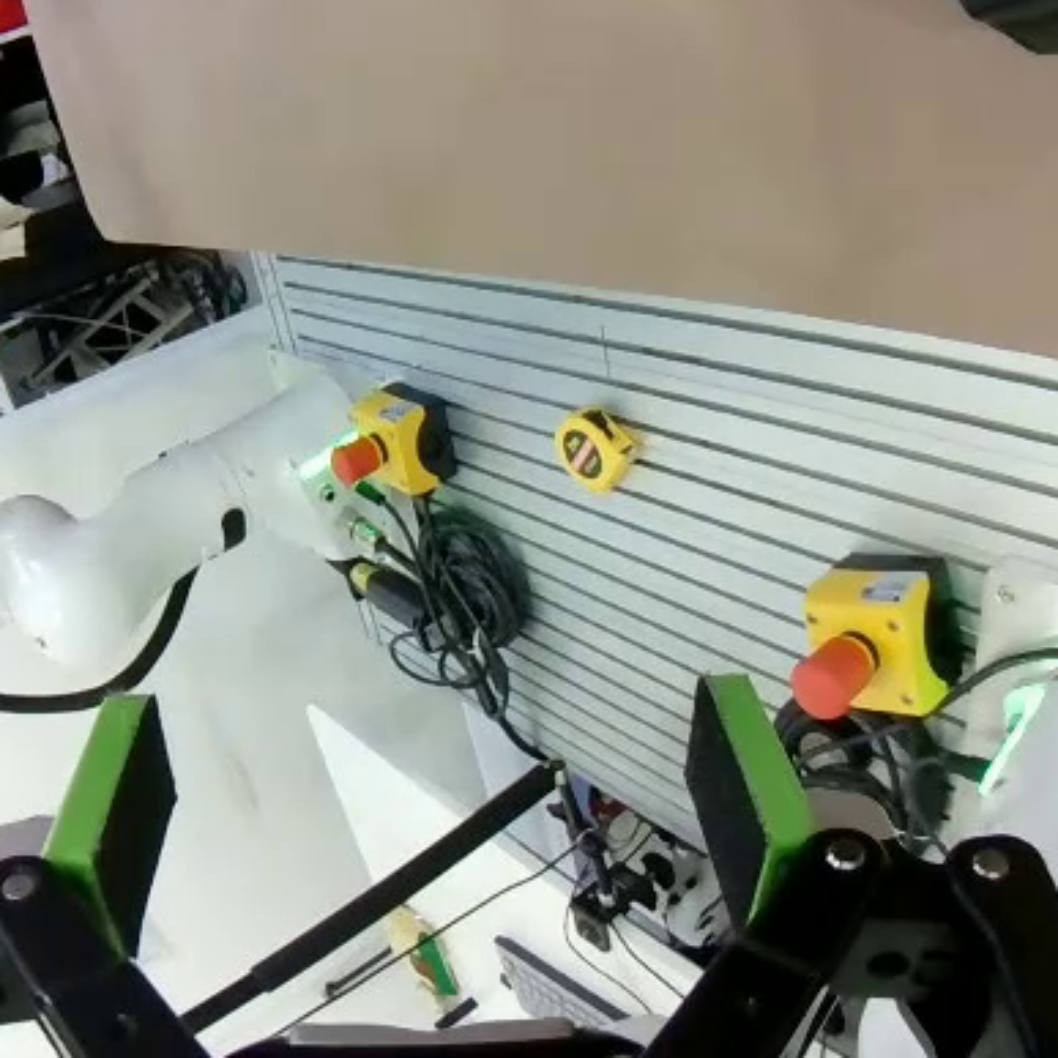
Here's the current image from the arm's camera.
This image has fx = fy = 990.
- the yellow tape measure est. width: 5.9 cm
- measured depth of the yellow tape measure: 70.8 cm
